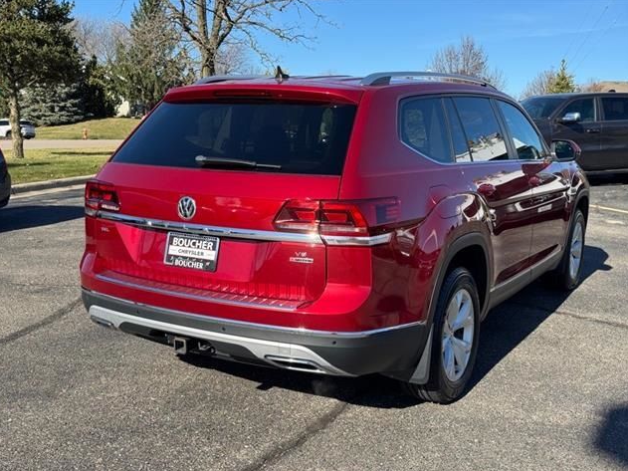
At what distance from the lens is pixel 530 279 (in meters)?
4.93

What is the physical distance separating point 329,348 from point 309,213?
2.02 ft

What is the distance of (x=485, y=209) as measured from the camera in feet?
12.7

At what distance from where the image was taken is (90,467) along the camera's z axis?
299 centimetres

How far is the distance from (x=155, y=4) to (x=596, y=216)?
45.6ft

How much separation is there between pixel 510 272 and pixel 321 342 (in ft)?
6.65

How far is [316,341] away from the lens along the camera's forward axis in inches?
115

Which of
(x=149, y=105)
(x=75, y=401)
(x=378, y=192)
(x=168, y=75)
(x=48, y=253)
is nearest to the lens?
(x=378, y=192)

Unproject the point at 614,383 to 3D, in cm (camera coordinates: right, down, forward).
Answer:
(186, 92, 399)

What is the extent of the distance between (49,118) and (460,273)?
60157mm

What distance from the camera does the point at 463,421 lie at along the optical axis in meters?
3.47

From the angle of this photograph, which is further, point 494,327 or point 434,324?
point 494,327

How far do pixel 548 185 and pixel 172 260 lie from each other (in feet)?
10.4

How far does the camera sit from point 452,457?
3105 mm

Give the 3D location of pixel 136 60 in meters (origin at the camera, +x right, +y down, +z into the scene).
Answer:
(-6.28, -6.21, 22.89)

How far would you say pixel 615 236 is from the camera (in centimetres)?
892

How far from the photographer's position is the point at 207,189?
3.15 m

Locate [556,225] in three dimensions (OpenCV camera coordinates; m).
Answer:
(2.01, -0.08, 5.33)

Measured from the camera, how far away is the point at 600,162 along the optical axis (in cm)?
1346

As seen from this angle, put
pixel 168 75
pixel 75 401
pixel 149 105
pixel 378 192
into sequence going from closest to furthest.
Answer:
pixel 378 192
pixel 75 401
pixel 168 75
pixel 149 105

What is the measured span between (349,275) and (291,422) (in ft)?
3.32

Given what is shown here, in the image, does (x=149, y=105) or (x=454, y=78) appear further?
(x=149, y=105)
